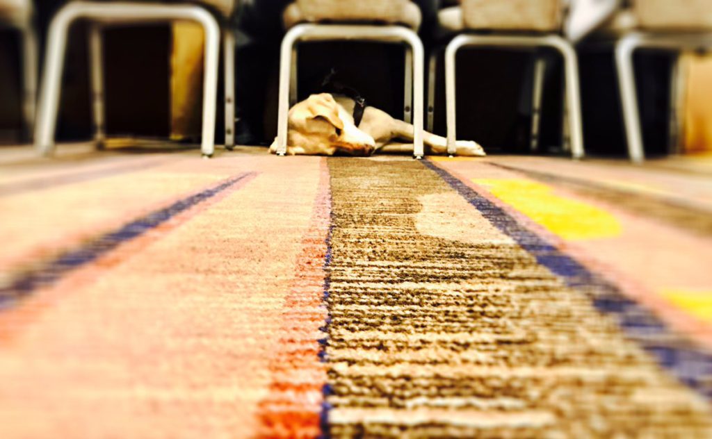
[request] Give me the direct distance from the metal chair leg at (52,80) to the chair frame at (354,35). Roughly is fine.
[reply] around 3 ft
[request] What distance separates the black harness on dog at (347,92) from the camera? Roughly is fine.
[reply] around 7 ft
